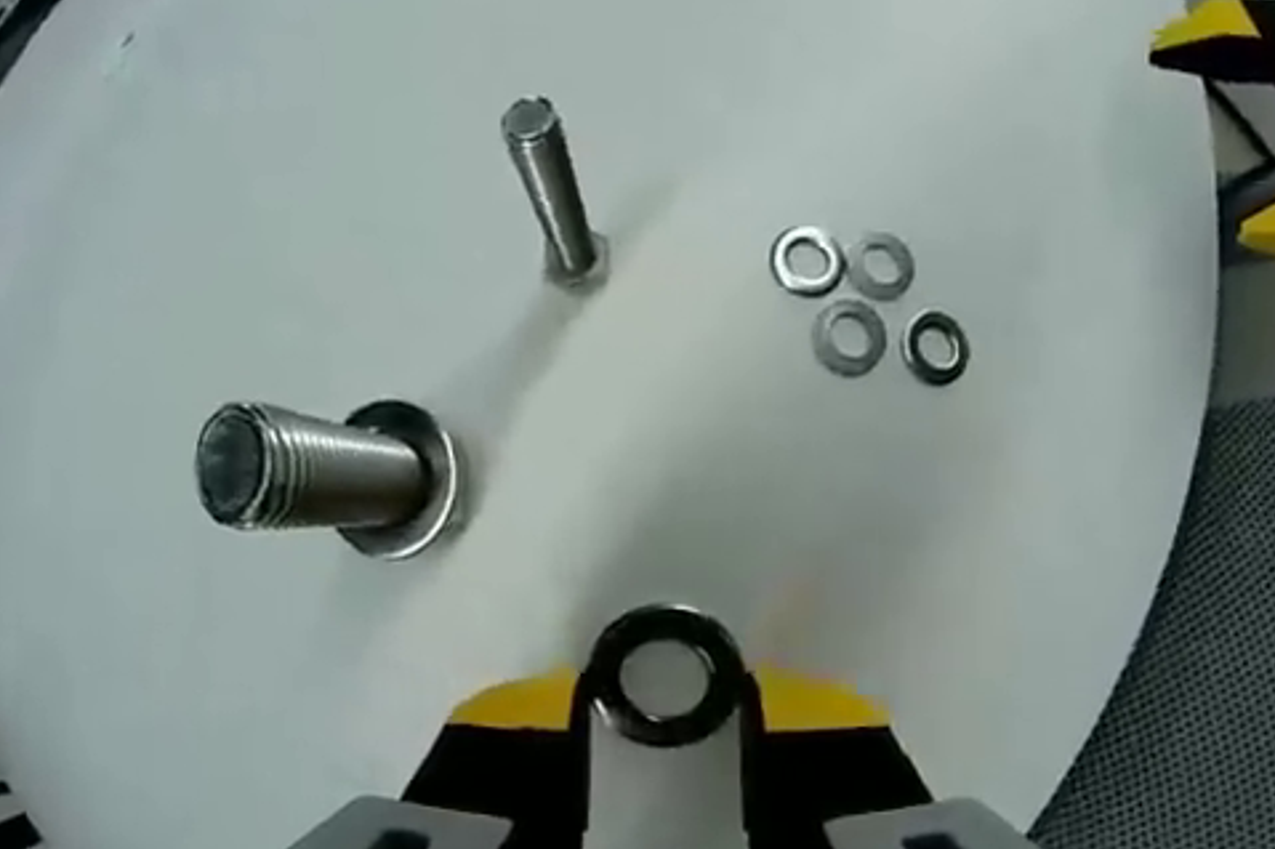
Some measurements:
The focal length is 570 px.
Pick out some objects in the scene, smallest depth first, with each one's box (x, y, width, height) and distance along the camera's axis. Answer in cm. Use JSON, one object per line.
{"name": "large silver bolt", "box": [500, 96, 107, 191], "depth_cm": 7.7}
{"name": "large silver bolt", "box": [194, 402, 266, 157], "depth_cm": 10.1}
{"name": "small silver washer", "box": [338, 399, 130, 160], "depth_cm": 11.8}
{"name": "small silver washer", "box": [812, 298, 74, 80], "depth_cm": 13.3}
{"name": "small silver washer", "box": [769, 226, 77, 72], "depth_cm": 13.7}
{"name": "small silver washer", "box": [846, 232, 70, 69], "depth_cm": 13.7}

